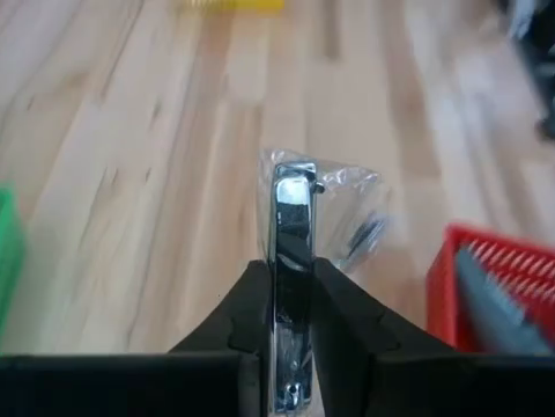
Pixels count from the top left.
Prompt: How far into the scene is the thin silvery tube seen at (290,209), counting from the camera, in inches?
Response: ~3.7 inches

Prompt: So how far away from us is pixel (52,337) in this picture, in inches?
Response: ~9.5 inches

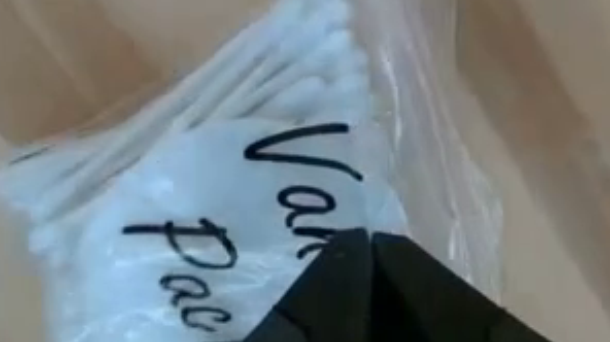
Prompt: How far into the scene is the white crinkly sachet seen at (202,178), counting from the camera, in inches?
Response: ~5.3 inches

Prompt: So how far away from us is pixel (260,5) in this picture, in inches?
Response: ~5.5 inches

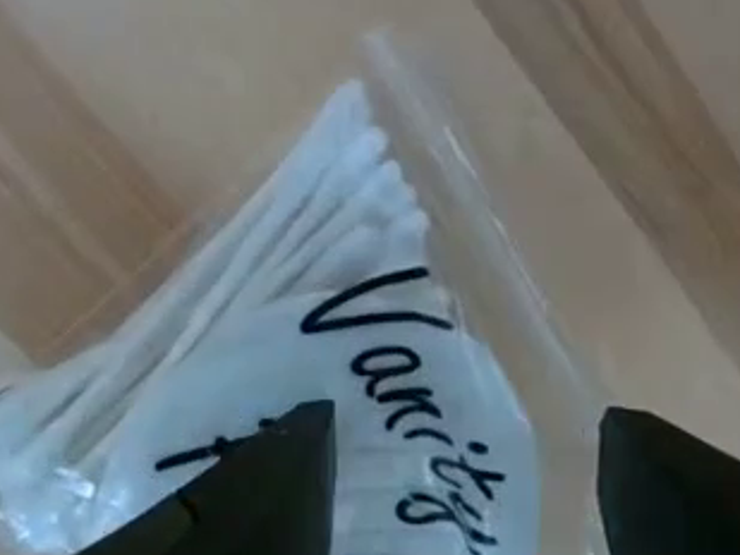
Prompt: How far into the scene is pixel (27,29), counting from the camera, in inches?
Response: ~4.4 inches

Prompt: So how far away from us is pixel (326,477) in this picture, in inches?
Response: ~3.8 inches

